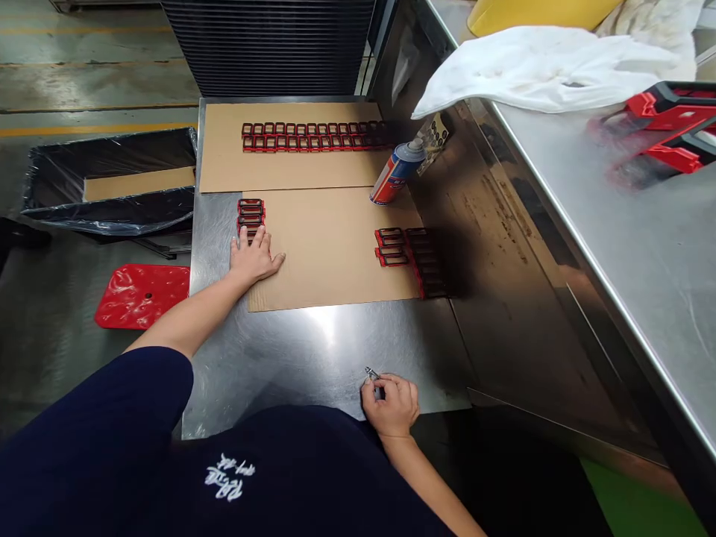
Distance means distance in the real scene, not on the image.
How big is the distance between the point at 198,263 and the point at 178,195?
0.398m

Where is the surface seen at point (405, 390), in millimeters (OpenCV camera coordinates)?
(80, 292, 462)

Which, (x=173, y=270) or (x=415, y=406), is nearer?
(x=415, y=406)

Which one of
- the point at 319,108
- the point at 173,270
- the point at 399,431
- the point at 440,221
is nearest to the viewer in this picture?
the point at 399,431

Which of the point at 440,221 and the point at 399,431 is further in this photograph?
the point at 440,221

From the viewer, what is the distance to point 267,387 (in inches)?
17.72

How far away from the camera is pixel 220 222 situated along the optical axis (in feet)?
1.736

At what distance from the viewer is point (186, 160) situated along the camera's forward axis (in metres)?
0.810

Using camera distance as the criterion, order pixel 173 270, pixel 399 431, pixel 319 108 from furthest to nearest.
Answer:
pixel 173 270 → pixel 319 108 → pixel 399 431

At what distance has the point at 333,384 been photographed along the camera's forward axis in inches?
18.77

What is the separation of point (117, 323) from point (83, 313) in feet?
2.393

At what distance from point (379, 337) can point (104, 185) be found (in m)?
1.250

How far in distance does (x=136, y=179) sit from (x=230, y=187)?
71.2 centimetres

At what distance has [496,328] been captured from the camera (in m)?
0.462

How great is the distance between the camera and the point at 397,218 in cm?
63.3

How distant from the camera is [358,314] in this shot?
1.740 feet

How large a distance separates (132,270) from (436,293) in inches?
40.75

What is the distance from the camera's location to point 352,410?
469 mm

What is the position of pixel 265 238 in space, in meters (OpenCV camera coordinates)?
(-0.210, -0.091, 0.502)

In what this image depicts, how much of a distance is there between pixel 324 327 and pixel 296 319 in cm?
6.4

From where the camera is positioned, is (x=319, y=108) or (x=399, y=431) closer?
(x=399, y=431)

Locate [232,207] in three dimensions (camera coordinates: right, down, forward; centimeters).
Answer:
(-32.1, -20.8, 54.8)

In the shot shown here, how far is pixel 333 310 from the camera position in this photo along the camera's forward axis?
1.710 feet
